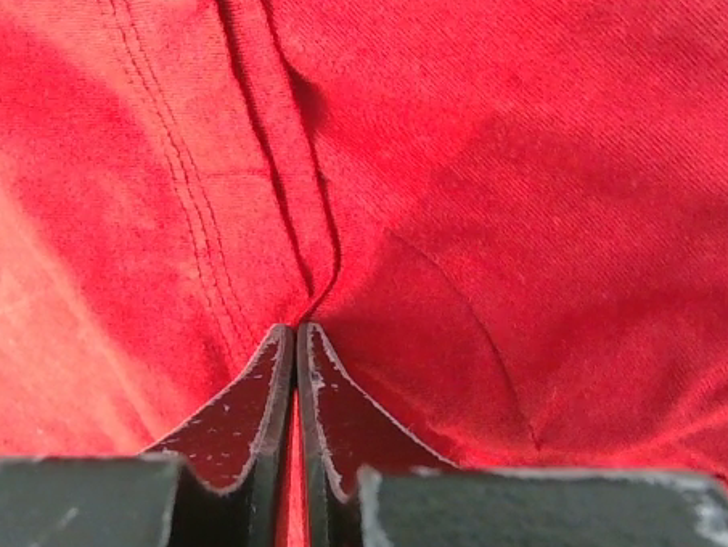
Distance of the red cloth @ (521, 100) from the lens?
11.7 cm
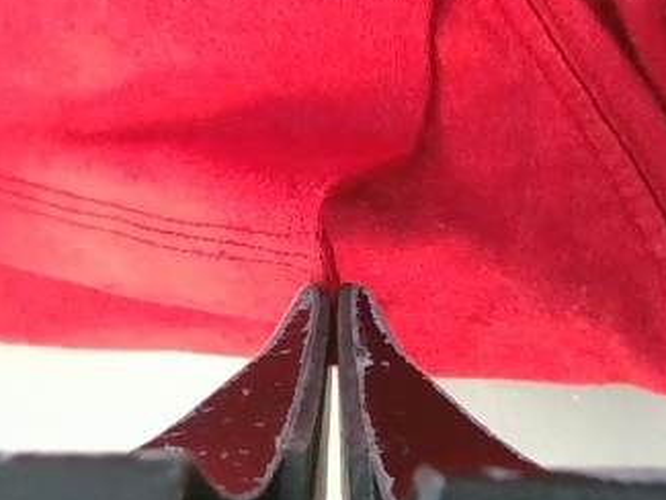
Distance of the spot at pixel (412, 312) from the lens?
17.4 cm
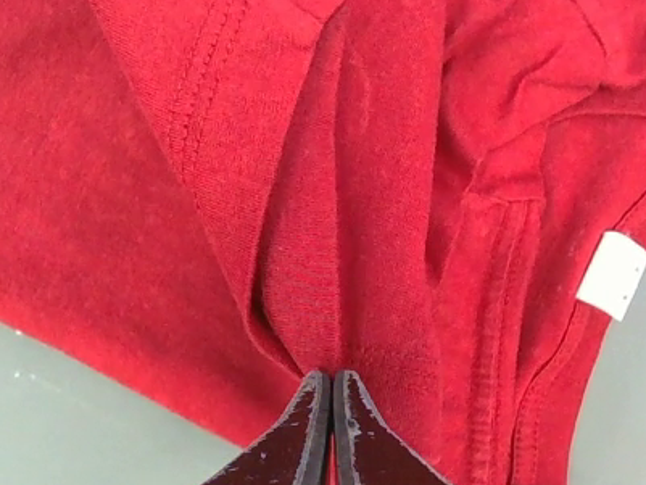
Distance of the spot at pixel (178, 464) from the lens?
19.3 cm
